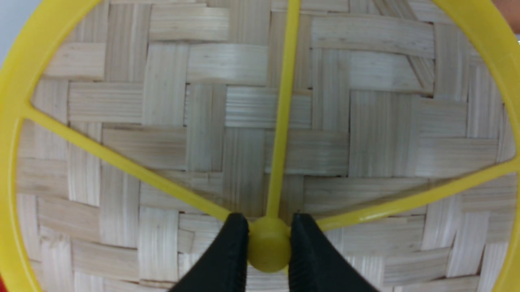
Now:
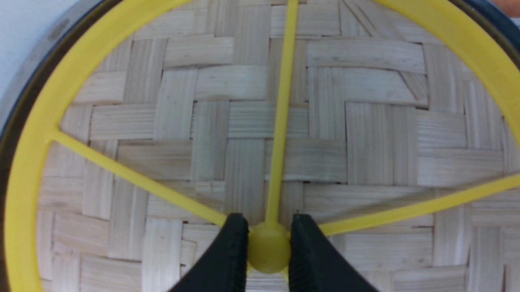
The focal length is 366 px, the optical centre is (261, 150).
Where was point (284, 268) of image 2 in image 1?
on the gripper
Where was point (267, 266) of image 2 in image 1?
moved
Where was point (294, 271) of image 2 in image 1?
on the gripper
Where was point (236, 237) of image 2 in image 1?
on the gripper
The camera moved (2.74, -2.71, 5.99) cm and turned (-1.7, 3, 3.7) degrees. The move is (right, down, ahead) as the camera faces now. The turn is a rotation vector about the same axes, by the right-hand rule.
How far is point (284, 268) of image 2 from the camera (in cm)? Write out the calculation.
In image 1: it moves with the camera, so can't triangulate
Depth ≈ 11.2 cm
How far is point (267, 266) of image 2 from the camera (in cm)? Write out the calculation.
In image 1: it moved, so can't triangulate
Depth ≈ 10.9 cm
